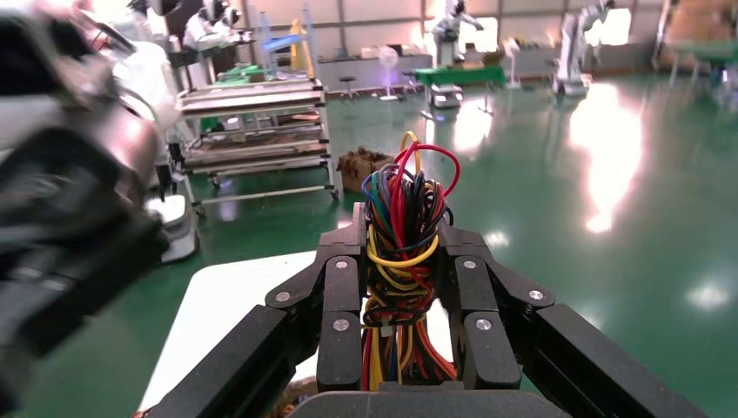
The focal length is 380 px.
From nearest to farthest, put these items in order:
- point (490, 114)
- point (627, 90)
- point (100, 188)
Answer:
point (100, 188) < point (490, 114) < point (627, 90)

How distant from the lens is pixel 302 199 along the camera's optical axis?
10.286ft

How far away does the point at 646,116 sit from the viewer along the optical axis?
4.76m

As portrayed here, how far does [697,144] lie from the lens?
3740 mm

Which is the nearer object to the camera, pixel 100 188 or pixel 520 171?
pixel 100 188

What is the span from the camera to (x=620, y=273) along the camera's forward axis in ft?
6.81

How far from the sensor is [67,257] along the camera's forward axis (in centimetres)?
17.9

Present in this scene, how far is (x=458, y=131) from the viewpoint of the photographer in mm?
4598

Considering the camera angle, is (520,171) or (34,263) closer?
(34,263)

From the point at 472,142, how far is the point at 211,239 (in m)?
2.89

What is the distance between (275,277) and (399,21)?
688.7cm

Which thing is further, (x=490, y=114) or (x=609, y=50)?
(x=609, y=50)

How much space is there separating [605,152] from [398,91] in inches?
167.54

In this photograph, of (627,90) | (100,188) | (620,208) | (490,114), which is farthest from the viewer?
(627,90)

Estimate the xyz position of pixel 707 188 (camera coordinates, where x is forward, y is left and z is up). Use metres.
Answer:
(2.901, -2.578, 0.189)

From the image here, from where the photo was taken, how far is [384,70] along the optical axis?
23.243 ft

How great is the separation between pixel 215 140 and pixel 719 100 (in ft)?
21.27

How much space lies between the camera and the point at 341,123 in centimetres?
531.0

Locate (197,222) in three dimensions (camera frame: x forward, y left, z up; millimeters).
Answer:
(2876, 1334, -71)

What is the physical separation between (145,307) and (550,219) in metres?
2.55

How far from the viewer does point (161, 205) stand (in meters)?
2.34

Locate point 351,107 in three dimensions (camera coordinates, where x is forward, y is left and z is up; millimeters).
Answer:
(6086, 345, 1690)

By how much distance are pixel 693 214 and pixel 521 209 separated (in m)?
1.12
